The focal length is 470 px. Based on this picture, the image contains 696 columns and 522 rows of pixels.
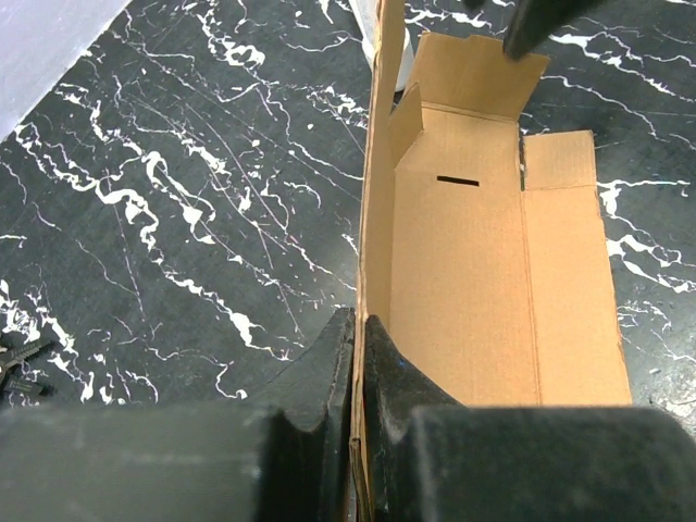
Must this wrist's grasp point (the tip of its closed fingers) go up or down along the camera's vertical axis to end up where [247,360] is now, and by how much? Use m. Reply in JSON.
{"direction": "down", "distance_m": 0.052}

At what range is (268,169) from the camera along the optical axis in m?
0.387

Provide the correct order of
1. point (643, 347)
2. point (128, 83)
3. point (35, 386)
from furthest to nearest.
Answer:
point (128, 83), point (35, 386), point (643, 347)

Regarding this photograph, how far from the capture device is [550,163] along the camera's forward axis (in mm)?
315

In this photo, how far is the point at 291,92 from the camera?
0.405 m

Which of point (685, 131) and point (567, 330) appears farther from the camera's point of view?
point (685, 131)

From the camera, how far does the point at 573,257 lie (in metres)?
0.289

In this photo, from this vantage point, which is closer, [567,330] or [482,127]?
[567,330]

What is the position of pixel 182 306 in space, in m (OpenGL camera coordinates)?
(-0.128, -0.035, -0.369)

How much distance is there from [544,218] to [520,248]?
0.090 ft

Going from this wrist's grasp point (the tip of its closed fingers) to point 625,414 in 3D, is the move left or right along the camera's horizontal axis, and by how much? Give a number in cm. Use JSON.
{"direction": "right", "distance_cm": 1.6}

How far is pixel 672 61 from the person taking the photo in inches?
12.52

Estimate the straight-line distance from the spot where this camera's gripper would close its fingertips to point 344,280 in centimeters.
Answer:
18.8

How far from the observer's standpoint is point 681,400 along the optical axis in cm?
25.5

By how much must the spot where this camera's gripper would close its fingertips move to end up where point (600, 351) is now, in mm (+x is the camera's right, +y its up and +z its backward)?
(144, -34, -117)

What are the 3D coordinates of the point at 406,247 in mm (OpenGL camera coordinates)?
(36, 8, -292)

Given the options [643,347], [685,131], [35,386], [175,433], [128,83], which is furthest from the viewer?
[128,83]

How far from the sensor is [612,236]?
29.3 cm

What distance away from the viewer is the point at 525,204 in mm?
308

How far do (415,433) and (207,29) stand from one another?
1.664 ft

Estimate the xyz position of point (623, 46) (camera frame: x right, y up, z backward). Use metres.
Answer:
(0.200, 0.156, -0.332)

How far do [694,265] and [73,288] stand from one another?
0.463 m

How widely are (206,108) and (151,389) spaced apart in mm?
246

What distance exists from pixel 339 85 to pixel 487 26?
0.127 m

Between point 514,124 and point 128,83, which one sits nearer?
point 514,124

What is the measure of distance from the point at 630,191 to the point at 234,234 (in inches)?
11.25

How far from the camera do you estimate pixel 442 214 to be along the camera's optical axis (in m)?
0.302
